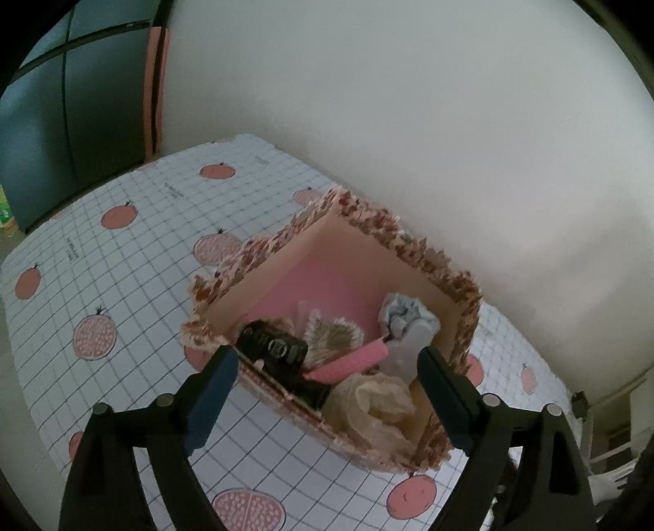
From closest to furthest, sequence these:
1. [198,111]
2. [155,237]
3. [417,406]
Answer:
[417,406] → [155,237] → [198,111]

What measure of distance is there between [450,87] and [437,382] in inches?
19.96

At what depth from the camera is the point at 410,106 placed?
1.293 ft

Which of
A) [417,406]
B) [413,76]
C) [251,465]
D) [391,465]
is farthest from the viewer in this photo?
[413,76]

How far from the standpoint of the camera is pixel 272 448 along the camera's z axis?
0.681 feet

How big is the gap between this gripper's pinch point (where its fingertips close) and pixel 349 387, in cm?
8.3

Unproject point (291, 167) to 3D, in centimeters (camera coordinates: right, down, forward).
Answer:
(-7.6, -25.5, 51.9)

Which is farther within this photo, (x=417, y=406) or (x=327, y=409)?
(x=417, y=406)

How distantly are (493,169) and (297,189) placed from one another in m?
0.392

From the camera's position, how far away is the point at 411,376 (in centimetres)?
26.2

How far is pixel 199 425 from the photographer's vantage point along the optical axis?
0.065m

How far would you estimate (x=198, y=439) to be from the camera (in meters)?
0.062

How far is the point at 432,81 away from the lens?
1.102ft

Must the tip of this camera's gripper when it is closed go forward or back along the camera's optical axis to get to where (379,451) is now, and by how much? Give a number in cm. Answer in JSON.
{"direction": "forward", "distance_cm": 2.0}

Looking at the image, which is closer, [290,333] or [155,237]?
[290,333]

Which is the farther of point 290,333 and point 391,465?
point 290,333

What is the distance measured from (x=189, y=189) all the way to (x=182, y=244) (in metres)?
0.137

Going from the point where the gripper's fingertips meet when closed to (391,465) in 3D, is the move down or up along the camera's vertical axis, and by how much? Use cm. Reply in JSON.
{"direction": "down", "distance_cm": 10.1}

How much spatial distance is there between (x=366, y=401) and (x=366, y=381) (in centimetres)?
1.9

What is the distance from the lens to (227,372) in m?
0.092

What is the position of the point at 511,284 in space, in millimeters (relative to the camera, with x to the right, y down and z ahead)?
(419, 7, 456)

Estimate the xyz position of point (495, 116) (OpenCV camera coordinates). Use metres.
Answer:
(0.311, -0.302, 0.306)

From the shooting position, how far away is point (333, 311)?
0.325 m

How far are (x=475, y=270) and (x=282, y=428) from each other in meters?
0.504

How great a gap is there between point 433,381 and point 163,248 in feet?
1.169

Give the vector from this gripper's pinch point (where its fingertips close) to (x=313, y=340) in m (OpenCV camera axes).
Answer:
(-0.013, 0.030, 0.135)

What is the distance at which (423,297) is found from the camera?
328mm
